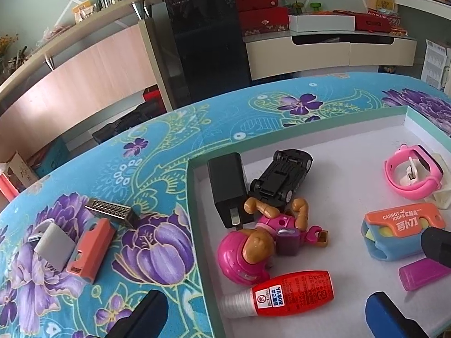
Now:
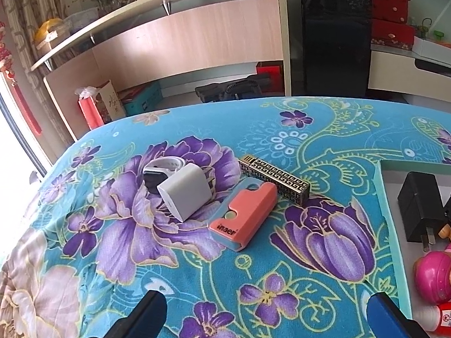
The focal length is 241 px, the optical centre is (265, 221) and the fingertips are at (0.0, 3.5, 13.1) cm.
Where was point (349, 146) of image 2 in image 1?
[177, 154]
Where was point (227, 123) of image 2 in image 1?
[85, 173]
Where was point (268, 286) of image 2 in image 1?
[112, 306]
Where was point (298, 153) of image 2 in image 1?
[133, 180]
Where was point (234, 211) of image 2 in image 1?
[80, 252]
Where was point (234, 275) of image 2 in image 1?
[91, 304]
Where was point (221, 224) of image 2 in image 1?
[73, 266]
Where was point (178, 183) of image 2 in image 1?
[43, 244]
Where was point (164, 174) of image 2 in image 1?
[39, 238]
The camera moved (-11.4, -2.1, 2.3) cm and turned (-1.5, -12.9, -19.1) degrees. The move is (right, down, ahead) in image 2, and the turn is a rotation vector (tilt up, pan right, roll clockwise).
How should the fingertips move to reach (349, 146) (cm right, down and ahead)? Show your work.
Match in image 1: (177, 154)
Lens distortion: too large to triangulate
Depth by eye ≈ 26.9 cm
Right of the camera ≈ 10.2 cm
Down from the camera ≈ -9.2 cm
Offset = (right, down, depth) − fingertips = (10.2, -9.2, 26.9) − (0.0, 3.5, 13.1) = (10.2, -12.7, 13.8) cm
Would closing now pinch that exact spot? no
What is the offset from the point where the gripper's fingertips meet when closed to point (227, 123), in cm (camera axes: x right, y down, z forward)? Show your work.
Match in image 1: (85, 173)
Lens distortion: too large to triangulate
Depth by eye ≈ 32.1 cm
Right of the camera ≈ -5.4 cm
Down from the camera ≈ -14.0 cm
Offset = (right, down, depth) − fingertips = (-5.4, -14.0, 32.1) − (0.0, 3.5, 13.1) = (-5.4, -17.5, 19.0) cm
Would closing now pinch that exact spot? no
